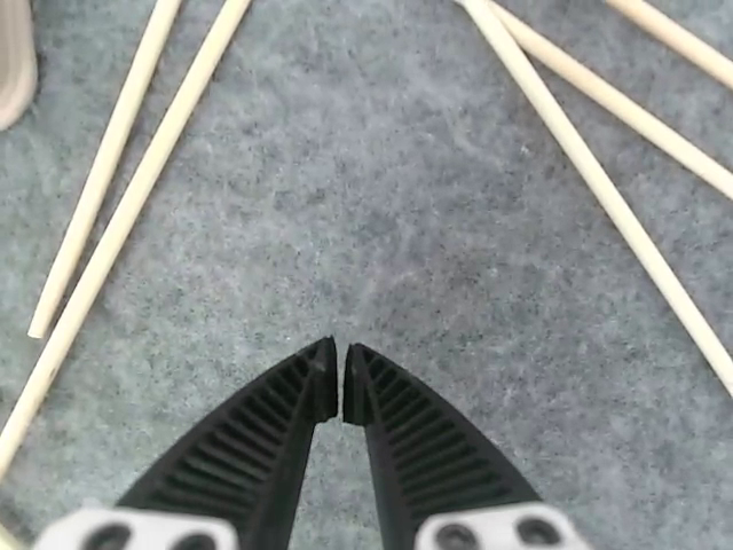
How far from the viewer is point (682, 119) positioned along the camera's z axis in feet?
0.510

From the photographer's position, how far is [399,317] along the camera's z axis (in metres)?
0.156

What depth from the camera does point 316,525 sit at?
0.507 ft

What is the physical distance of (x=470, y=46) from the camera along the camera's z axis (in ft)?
0.505

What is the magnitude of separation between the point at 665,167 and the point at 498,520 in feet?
0.415

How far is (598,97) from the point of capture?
0.153m

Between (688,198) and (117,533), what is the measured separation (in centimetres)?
16.6

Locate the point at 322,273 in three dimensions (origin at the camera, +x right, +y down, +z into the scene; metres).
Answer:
(-0.012, 0.001, 0.156)

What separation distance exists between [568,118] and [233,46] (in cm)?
10.2

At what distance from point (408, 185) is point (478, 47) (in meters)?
0.045

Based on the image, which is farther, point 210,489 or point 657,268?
point 657,268

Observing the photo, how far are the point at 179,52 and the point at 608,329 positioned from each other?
15.2 centimetres

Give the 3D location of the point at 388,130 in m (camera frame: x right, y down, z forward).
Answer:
(0.008, -0.041, 0.155)

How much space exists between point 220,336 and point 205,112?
0.219ft

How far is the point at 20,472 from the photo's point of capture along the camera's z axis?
15.6 centimetres

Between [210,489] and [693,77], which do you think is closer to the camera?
[210,489]

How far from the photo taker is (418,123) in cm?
15.5

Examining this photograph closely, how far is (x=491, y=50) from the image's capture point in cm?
15.4

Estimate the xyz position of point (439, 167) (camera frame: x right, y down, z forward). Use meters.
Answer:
(0.023, -0.030, 0.155)

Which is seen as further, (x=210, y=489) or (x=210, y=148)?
(x=210, y=148)

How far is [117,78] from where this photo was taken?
0.505 feet
